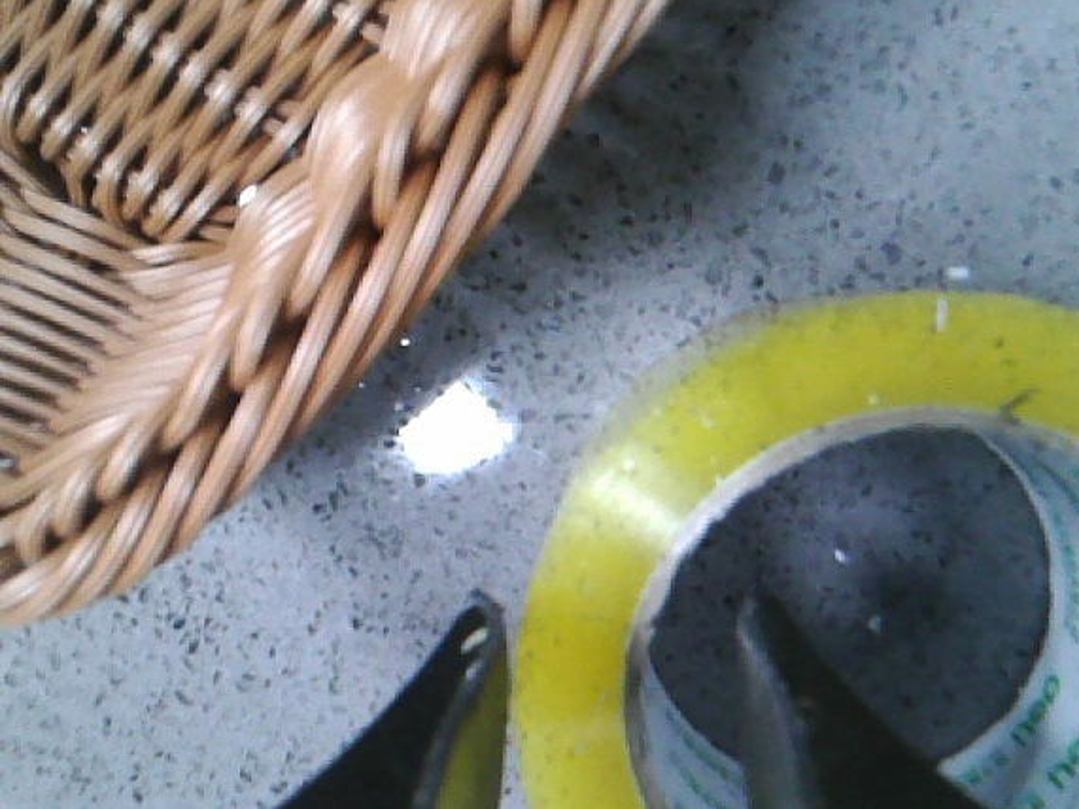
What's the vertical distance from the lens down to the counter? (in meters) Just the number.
0.169
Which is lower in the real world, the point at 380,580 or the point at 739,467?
point at 380,580
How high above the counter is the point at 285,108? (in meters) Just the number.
0.016
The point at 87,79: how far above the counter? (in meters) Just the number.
0.016
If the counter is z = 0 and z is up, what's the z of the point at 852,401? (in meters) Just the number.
0.048
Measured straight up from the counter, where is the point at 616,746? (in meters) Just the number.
0.048
